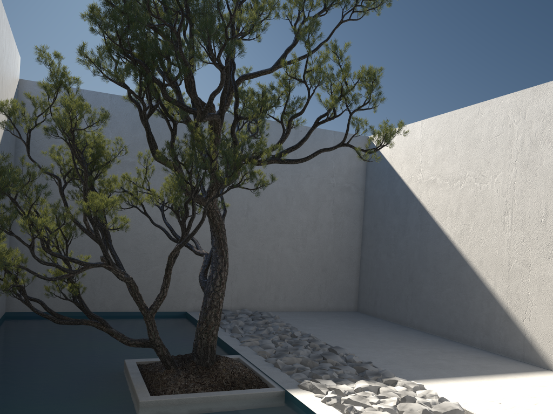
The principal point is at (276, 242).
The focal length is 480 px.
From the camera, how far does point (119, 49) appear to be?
8.75 ft

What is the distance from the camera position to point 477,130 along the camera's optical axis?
544 cm

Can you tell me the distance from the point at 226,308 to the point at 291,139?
2611 mm

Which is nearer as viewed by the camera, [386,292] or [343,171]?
[386,292]

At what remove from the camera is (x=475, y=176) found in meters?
5.42

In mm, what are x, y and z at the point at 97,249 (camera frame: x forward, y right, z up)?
(5998, -2248, -97)

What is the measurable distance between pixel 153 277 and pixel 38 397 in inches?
128

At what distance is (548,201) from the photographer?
457 centimetres

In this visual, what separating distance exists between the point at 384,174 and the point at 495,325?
2822mm

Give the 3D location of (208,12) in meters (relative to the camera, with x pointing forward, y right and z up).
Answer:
(2.35, -0.33, 1.13)

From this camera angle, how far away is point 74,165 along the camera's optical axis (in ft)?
10.4

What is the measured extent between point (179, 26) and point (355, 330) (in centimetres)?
435

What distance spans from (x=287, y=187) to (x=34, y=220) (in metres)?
4.75

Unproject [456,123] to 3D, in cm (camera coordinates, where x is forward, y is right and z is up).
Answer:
(574, 217, 142)

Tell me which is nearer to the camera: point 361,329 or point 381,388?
point 381,388

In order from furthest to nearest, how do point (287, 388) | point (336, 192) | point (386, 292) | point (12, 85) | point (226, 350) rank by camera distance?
point (336, 192)
point (386, 292)
point (12, 85)
point (226, 350)
point (287, 388)

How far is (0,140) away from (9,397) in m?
2.63

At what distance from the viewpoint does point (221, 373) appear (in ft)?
11.3

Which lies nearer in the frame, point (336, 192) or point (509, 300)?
point (509, 300)

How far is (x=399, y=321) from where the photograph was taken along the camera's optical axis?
6.53 meters

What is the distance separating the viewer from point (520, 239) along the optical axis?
15.9 ft

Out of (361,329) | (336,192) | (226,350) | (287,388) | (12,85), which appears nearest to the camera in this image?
(287,388)

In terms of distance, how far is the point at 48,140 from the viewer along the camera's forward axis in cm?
574
